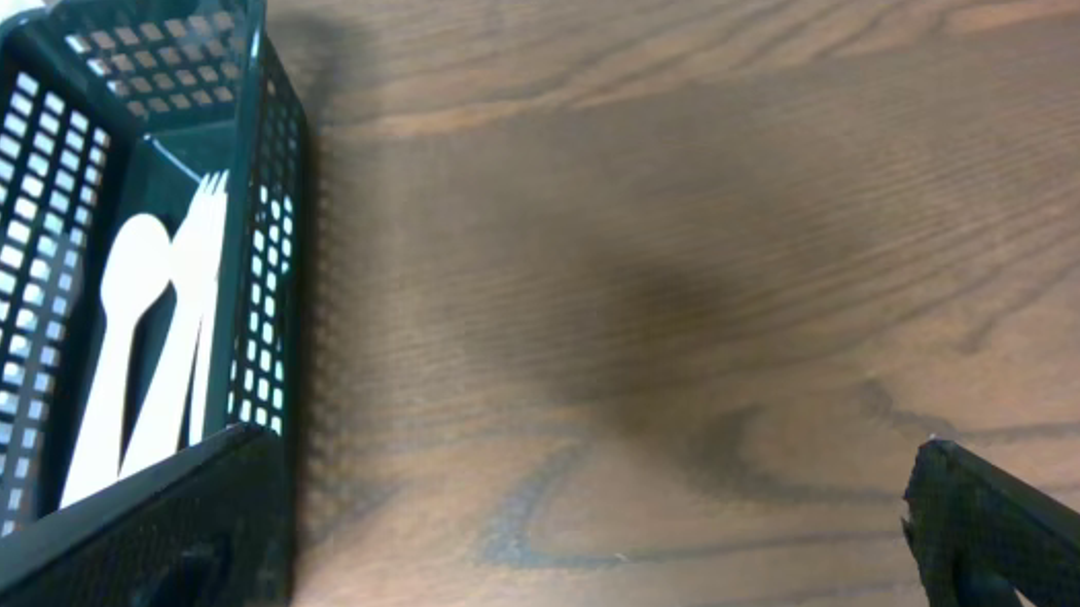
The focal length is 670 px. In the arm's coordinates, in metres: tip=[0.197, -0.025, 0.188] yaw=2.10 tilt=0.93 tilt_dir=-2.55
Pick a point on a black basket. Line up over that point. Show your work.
Black basket: pixel (132, 99)
Going straight down, the gripper lands at: (630, 559)
Error right in the image ≈ -0.261 m
Error up in the image ≈ 0.217 m
Image right, in the arm's axes = (cos(yaw), sin(yaw)) = (cos(2.10), sin(2.10)) = (-0.505, 0.863)
Image up, in the arm's axes = (-sin(yaw), cos(yaw)) = (-0.863, -0.505)
Move = error right × image right + error up × image up = -0.261 × (-0.505, 0.863) + 0.217 × (-0.863, -0.505) = (-0.055, -0.335) m
New position = tip + move = (0.197, -0.025) + (-0.055, -0.335) = (0.142, -0.360) m
Length of the move = √((-0.055)² + (-0.335)²) = 0.339 m
Lined up before moving (within 0.02 m)? 0.339 ≥ 0.02, so no
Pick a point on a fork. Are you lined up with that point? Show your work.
Fork: pixel (196, 243)
Going straight down, the gripper lands at: (630, 559)
Error right in the image ≈ -0.217 m
Error up in the image ≈ 0.142 m
Image right, in the arm's axes = (cos(yaw), sin(yaw)) = (cos(2.10), sin(2.10)) = (-0.505, 0.863)
Image up, in the arm's axes = (-sin(yaw), cos(yaw)) = (-0.863, -0.505)
Move = error right × image right + error up × image up = -0.217 × (-0.505, 0.863) + 0.142 × (-0.863, -0.505) = (-0.013, -0.259) m
New position = tip + move = (0.197, -0.025) + (-0.013, -0.259) = (0.184, -0.284) m
Length of the move = √((-0.013)² + (-0.259)²) = 0.259 m
Lined up (within 0.02 m)? 0.259 ≥ 0.02, so no
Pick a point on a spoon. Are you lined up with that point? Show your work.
Spoon: pixel (136, 274)
Going straight down, the gripper lands at: (630, 559)
Error right in the image ≈ -0.242 m
Error up in the image ≈ 0.124 m
Image right, in the arm's axes = (cos(yaw), sin(yaw)) = (cos(2.10), sin(2.10)) = (-0.505, 0.863)
Image up, in the arm's axes = (-sin(yaw), cos(yaw)) = (-0.863, -0.505)
Move = error right × image right + error up × image up = -0.242 × (-0.505, 0.863) + 0.124 × (-0.863, -0.505) = (0.015, -0.271) m
New position = tip + move = (0.197, -0.025) + (0.015, -0.271) = (0.212, -0.296) m
Length of the move = √(0.015² + (-0.271)²) = 0.271 m
Lined up (within 0.02 m)? 0.271 ≥ 0.02, so no
